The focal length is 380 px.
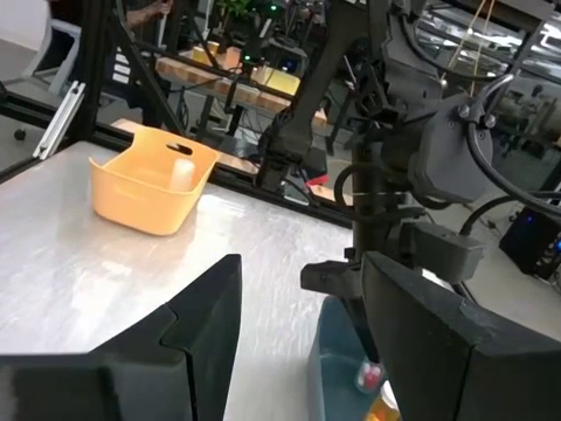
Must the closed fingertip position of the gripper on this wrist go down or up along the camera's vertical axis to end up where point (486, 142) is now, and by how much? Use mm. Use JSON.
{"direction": "up", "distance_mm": 67}

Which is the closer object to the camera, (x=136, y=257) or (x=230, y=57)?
(x=136, y=257)

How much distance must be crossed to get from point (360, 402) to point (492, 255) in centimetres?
330.8

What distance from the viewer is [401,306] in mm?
82

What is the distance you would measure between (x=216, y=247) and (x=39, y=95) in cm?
49.9

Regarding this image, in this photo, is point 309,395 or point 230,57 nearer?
point 309,395

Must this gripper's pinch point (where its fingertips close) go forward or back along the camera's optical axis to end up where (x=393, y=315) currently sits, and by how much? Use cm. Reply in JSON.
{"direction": "back", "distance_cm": 2.4}

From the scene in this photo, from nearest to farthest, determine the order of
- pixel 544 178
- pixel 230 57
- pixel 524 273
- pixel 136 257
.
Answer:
pixel 136 257 < pixel 230 57 < pixel 524 273 < pixel 544 178

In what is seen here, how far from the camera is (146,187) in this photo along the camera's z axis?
18.34 inches

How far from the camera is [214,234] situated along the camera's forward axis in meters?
0.572

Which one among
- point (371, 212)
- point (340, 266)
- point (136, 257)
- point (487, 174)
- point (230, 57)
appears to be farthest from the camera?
point (230, 57)

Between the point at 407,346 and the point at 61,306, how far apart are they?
1.235ft

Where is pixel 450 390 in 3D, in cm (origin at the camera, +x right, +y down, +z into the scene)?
(2.9, 3.1, 6.5)

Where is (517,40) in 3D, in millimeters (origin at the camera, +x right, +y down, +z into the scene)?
(2634, -1893, 4236)

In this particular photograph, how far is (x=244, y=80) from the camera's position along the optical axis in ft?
5.464

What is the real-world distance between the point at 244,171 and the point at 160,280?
0.388 m

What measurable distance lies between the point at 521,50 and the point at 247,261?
500.6cm

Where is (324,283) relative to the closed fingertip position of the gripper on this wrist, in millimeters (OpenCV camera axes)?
(26, 39, 192)

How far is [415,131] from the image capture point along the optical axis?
0.922ft

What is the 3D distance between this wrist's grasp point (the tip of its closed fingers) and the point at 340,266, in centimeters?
19.6

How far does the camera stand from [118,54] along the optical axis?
0.645m

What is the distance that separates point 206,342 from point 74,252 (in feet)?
1.423

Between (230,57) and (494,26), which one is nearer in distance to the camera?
(230,57)

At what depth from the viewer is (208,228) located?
1.902ft

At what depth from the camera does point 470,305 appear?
7.3cm

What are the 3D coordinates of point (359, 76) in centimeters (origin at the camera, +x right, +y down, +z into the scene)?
(7.5, -12.8, 36.4)

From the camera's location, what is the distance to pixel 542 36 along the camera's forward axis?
421.8 cm
